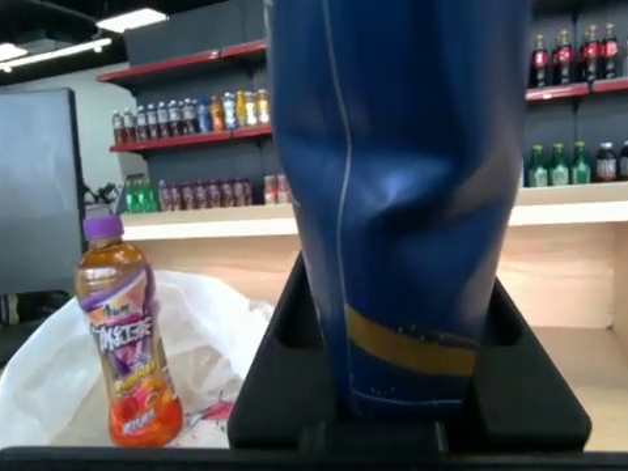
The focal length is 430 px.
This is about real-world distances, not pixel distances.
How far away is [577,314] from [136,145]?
193.0cm

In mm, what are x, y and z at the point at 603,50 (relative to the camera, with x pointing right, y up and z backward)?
(1022, 656, -1406)

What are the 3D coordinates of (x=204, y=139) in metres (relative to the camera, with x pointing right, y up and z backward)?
(-0.483, 0.428, -1.952)

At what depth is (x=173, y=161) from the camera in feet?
7.09

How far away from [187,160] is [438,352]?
2217 mm

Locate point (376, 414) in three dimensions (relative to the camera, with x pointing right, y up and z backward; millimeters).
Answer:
(10, -28, -65)

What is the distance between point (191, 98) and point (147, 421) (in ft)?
6.59

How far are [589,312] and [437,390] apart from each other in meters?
0.54

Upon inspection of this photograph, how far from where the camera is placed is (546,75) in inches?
61.13

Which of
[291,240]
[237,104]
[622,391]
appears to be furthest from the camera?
[237,104]

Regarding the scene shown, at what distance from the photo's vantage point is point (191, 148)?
212.9cm

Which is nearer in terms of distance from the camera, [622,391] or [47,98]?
[622,391]

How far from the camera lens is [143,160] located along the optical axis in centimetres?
223.6

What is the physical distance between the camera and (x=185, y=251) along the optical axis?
0.72m

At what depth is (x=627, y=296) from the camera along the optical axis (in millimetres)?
427

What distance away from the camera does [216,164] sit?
213.4 centimetres

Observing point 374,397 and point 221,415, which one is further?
point 221,415

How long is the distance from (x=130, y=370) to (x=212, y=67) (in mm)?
1981

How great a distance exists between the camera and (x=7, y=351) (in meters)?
0.70

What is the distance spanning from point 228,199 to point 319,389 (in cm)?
198.9

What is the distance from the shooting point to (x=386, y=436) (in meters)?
0.06

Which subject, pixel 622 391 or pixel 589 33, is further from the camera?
pixel 589 33

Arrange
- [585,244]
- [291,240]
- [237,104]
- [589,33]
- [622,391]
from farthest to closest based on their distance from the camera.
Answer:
[237,104] → [589,33] → [291,240] → [585,244] → [622,391]
